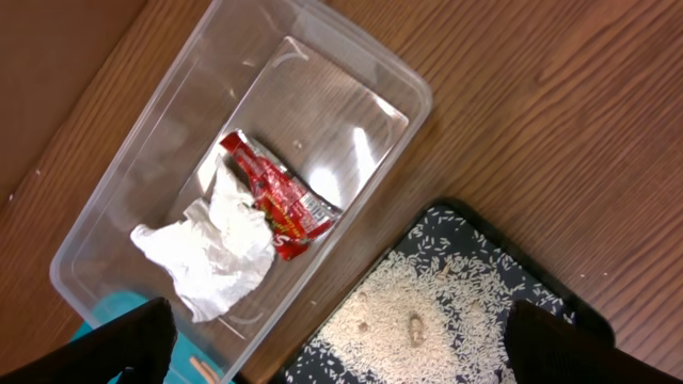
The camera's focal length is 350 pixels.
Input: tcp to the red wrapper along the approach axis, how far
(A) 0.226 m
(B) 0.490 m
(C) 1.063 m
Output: A
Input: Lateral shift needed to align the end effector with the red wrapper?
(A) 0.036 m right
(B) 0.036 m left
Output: B
